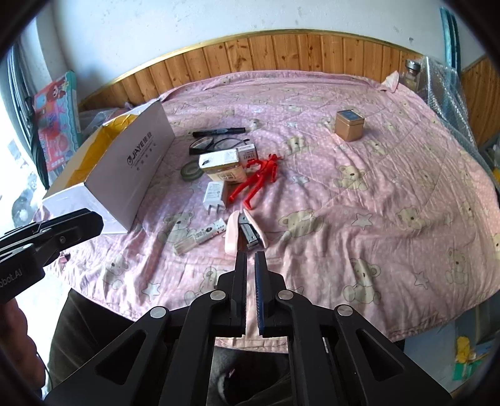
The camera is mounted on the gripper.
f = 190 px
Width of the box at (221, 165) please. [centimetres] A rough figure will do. ~5 cm
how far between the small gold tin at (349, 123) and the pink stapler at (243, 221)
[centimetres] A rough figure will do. ~28 cm
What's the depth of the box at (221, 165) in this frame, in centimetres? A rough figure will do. ~25 cm
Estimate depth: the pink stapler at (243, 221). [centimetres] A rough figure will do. ~24 cm
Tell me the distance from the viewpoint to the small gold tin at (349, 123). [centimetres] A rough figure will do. ~31 cm
